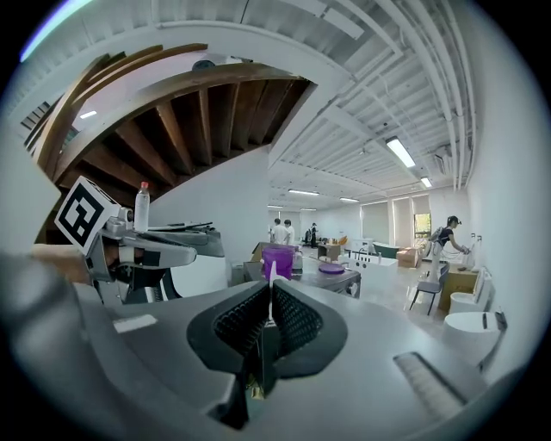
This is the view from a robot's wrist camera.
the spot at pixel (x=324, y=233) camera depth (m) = 5.60
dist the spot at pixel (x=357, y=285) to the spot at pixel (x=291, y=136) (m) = 1.83
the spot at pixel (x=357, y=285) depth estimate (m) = 0.61
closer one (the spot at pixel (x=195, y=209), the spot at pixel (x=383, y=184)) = spot at pixel (x=195, y=209)
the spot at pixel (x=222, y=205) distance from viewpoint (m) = 1.71
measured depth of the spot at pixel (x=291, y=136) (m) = 1.63
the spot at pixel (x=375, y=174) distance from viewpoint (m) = 3.00
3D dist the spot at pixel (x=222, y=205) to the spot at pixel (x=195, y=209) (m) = 0.37
